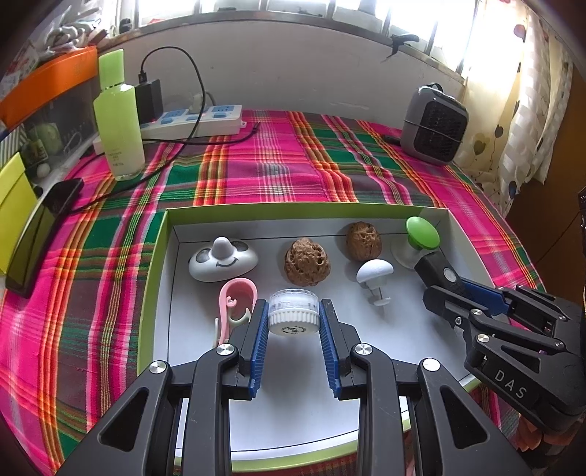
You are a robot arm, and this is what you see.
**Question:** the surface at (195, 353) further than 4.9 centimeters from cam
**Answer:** Yes.

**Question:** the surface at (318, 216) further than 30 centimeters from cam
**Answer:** No.

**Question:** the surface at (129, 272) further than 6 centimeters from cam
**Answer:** Yes.

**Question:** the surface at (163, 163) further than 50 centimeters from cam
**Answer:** No.

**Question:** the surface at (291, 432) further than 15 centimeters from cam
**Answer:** No.

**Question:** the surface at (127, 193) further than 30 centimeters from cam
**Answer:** No.

